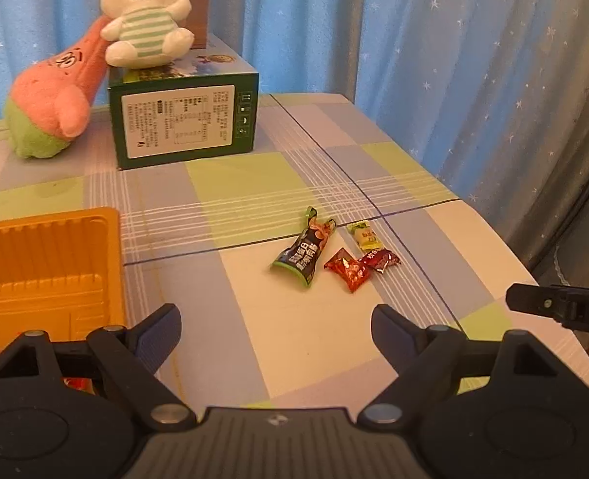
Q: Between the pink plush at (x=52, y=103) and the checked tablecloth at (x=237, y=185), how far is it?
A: That's roughly 29.7 centimeters.
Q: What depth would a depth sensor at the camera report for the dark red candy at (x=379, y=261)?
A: Approximately 40.3 centimeters.
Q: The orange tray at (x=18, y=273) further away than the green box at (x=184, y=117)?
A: No
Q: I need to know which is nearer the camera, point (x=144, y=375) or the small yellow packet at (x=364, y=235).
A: Point (x=144, y=375) is closer to the camera.
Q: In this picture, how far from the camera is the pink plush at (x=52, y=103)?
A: Approximately 40.1 centimeters.
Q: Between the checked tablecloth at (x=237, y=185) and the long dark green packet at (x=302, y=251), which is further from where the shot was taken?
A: The checked tablecloth is more distant.
